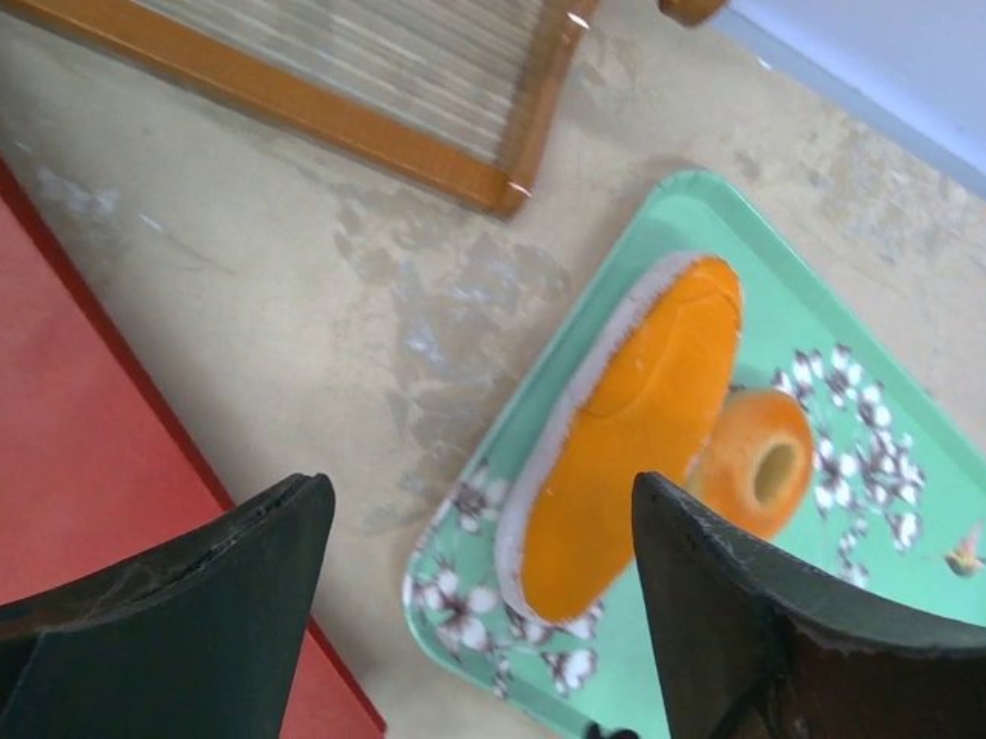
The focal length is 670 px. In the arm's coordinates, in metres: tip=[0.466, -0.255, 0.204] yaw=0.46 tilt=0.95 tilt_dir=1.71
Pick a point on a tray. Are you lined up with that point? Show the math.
Tray: pixel (908, 499)
Going straight down, the gripper lands at: (337, 437)
Gap right in the picture ≈ 0.397 m
Gap up in the picture ≈ -0.050 m
Picture right, in the arm's axes = (cos(yaw), sin(yaw)) = (cos(0.46), sin(0.46)) = (0.896, 0.444)
Picture up, in the arm's axes = (-sin(yaw), cos(yaw)) = (-0.444, 0.896)
Move = gap right * picture right + gap up * picture up = 0.397 * (0.896, 0.444) + (-0.050) * (-0.444, 0.896) = (0.378, 0.131) m
New position = tip + move = (0.466, -0.255) + (0.378, 0.131) = (0.844, -0.124) m
Length of the move = sqrt(0.378^2 + 0.131^2) = 0.400 m
Lined up (within 0.02 m)? 0.400 >= 0.02, so no
